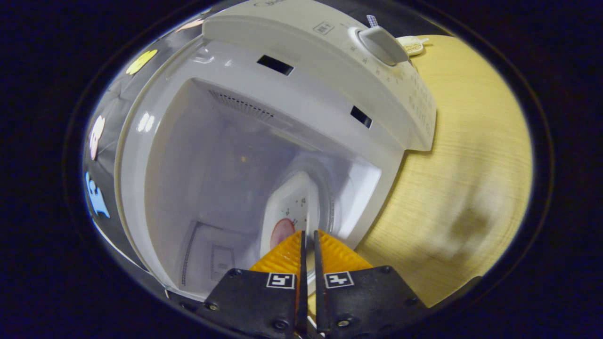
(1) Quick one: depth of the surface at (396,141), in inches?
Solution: 5.1 inches.
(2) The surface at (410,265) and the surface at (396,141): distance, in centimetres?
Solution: 14.6 centimetres.
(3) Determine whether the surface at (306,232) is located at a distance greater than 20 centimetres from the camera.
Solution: Nope.
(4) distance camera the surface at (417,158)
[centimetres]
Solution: 13.2 centimetres.
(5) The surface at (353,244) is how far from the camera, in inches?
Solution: 5.7 inches.
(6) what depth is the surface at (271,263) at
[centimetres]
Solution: 8.2 centimetres.
